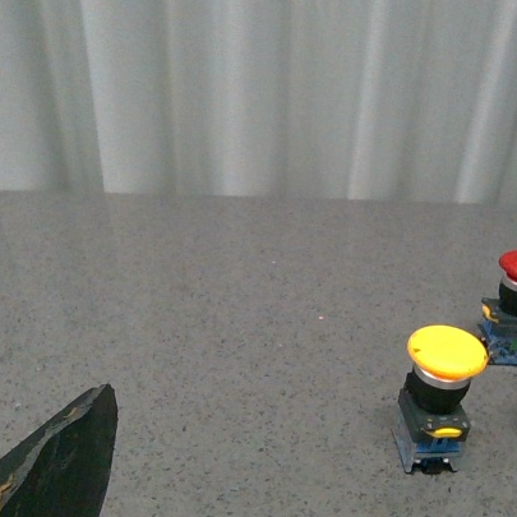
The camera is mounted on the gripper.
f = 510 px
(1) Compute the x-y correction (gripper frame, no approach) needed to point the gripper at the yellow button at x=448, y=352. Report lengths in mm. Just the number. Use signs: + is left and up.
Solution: (-79, -83)
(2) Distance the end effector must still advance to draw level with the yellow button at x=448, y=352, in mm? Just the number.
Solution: 124
